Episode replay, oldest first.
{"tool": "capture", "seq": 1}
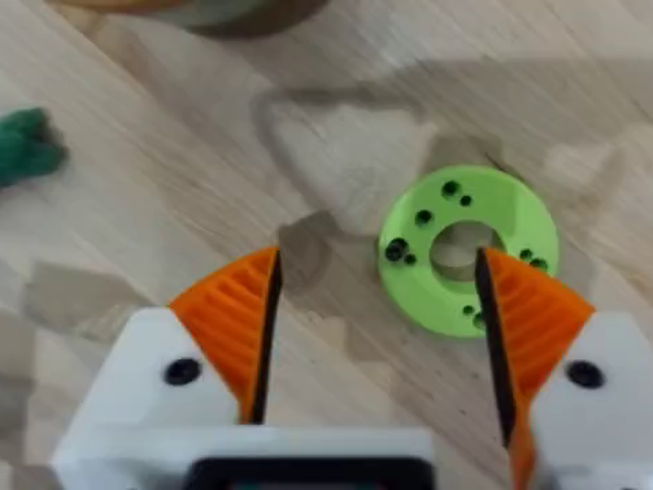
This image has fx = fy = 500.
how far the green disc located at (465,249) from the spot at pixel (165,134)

17.2 centimeters.

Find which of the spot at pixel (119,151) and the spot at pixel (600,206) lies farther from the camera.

The spot at pixel (119,151).

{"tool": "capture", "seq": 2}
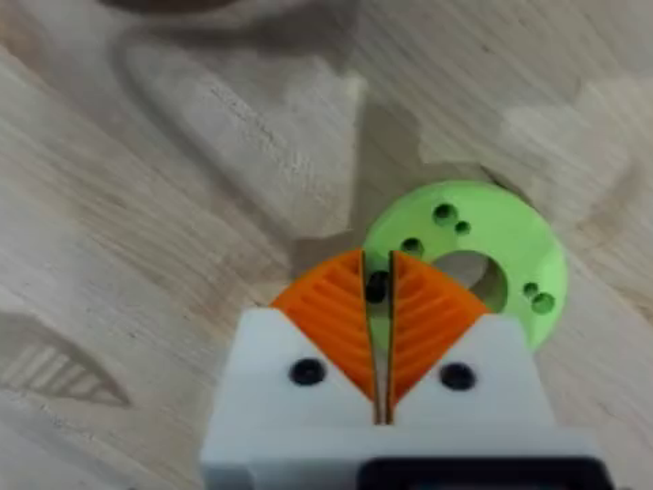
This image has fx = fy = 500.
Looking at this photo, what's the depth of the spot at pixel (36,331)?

24.4 centimeters.

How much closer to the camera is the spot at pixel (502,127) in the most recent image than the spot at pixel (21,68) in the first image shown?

8.3 centimeters.

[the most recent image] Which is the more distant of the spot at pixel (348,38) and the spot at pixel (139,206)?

The spot at pixel (139,206).

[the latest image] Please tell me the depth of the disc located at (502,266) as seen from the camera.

19.7 centimeters.

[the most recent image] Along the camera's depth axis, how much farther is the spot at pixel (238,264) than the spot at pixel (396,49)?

3.5 centimeters.

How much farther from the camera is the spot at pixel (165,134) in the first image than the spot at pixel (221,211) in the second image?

5.6 centimeters.

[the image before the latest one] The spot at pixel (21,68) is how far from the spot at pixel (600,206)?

31.4 centimeters.

